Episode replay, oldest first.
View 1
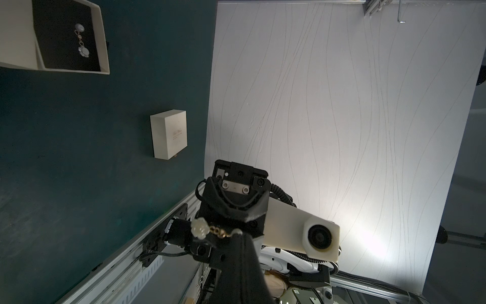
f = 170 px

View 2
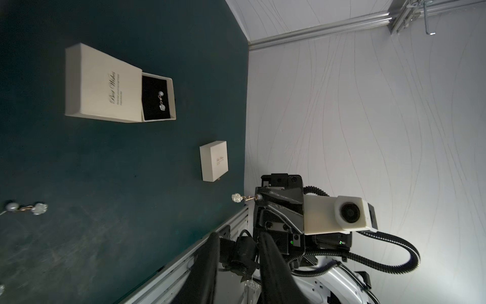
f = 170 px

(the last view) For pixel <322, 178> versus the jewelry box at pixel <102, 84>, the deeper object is pixel <322, 178>.
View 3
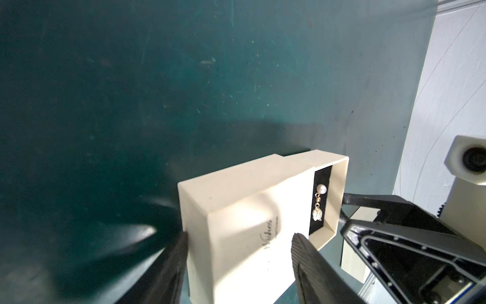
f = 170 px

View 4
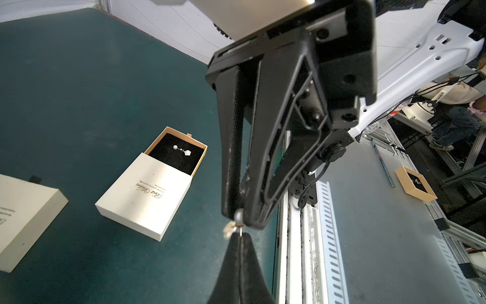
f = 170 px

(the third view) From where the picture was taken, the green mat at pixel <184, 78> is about 0.084 meters away.
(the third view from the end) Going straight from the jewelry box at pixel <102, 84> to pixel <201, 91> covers 0.264 meters.
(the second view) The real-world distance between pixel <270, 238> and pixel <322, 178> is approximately 0.682 meters.
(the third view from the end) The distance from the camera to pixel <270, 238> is 0.087 meters.
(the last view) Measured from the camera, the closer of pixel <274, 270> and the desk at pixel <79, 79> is pixel <274, 270>.
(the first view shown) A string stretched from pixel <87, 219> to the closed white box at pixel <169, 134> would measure 0.190 meters.
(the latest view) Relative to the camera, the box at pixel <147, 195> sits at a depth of 0.239 meters.
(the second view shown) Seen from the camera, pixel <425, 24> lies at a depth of 0.581 meters.
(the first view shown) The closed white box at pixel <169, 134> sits 0.374 meters from the camera.
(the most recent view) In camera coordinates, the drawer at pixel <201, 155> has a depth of 0.328 meters.
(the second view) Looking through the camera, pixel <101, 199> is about 0.249 meters away.
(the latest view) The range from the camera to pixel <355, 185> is 0.471 meters.
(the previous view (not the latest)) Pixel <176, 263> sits 0.080 meters from the camera.
